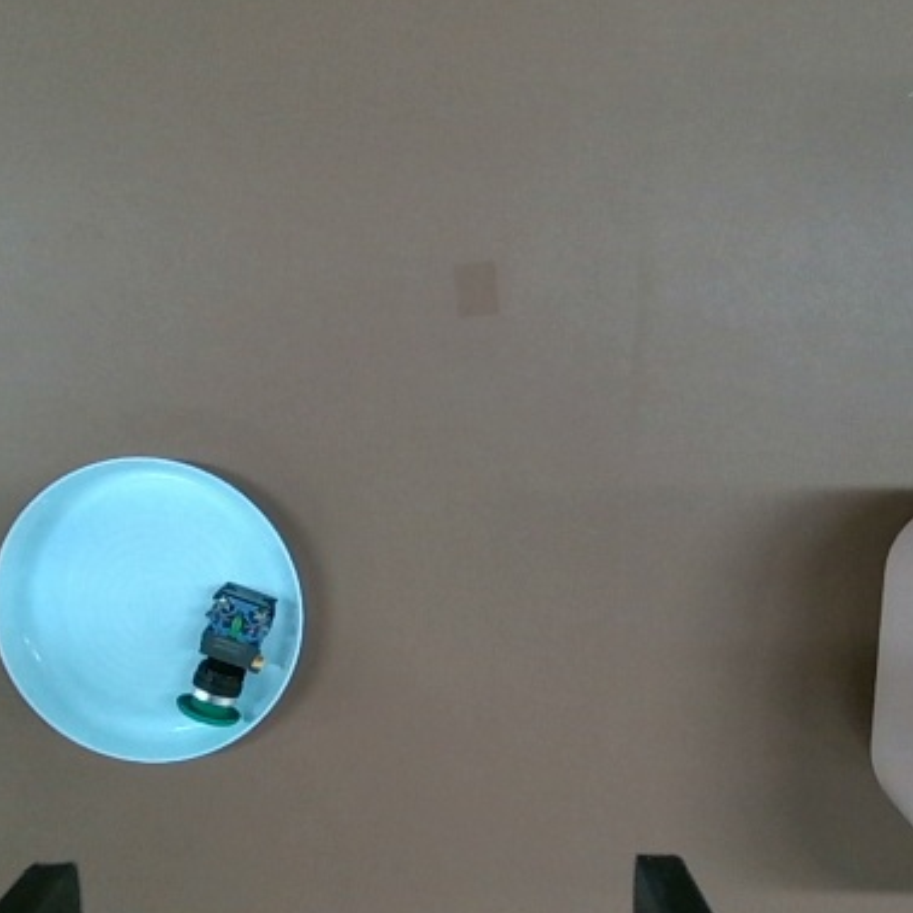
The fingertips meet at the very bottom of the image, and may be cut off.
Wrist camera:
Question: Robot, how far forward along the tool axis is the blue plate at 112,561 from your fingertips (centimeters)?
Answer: 39.4 cm forward.

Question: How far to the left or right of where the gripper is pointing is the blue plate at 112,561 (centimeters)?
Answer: Should be 17.6 cm left.

